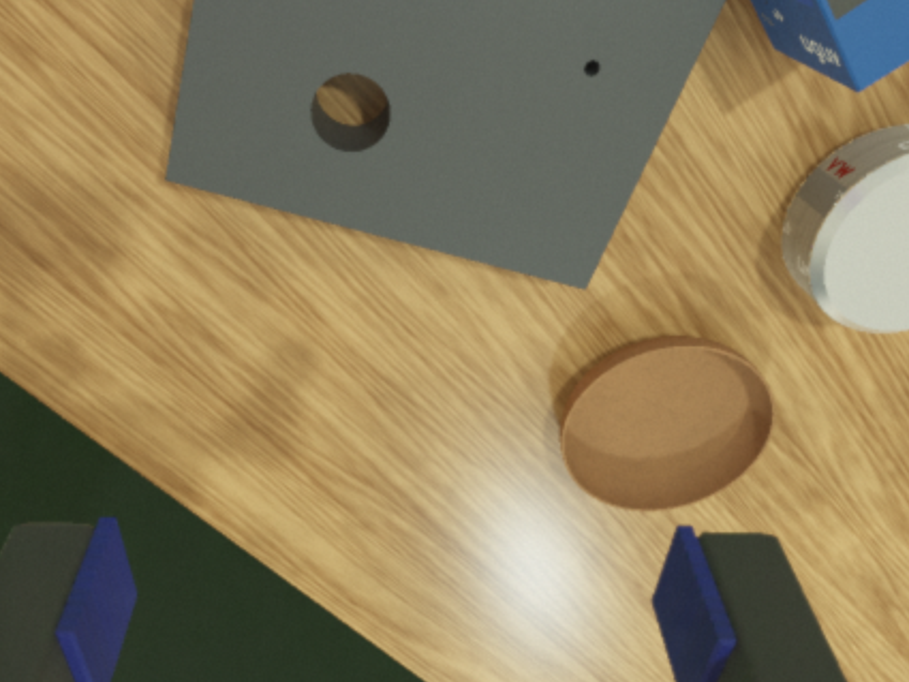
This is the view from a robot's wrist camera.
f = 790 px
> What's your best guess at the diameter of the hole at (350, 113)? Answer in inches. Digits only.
1.2
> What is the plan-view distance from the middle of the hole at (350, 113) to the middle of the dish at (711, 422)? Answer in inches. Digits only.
8.8
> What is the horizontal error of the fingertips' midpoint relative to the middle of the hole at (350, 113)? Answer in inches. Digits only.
0.5
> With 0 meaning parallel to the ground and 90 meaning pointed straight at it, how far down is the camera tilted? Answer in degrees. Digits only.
56
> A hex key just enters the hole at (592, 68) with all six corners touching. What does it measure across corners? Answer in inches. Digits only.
0.2
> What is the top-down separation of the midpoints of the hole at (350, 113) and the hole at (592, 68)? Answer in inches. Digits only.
3.5
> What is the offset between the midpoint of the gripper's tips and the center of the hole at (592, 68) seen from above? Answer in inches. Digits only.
3.0
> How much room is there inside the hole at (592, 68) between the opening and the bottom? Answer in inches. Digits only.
0.4
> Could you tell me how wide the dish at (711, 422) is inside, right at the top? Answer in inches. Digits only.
4.0
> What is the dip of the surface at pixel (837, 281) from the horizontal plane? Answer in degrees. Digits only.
1
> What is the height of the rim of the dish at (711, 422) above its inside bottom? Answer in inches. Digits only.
0.6
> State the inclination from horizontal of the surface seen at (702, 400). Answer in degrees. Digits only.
0
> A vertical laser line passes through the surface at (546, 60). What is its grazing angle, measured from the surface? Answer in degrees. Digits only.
90
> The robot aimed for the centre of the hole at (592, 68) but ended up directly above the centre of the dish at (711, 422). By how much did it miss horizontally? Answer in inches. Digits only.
7.6
